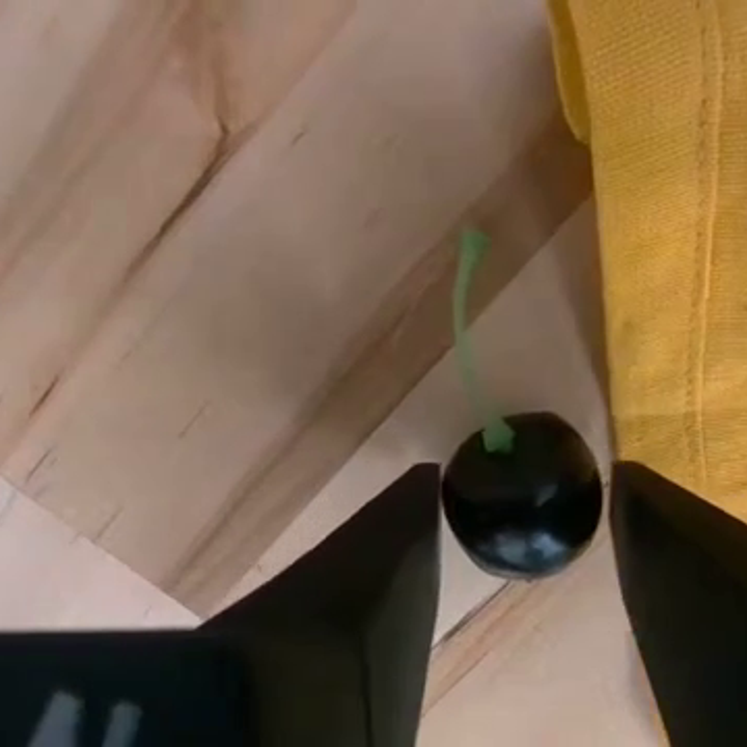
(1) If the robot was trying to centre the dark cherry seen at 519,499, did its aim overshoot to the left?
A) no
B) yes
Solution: B)
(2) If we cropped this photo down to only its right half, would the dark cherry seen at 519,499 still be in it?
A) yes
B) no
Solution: A)
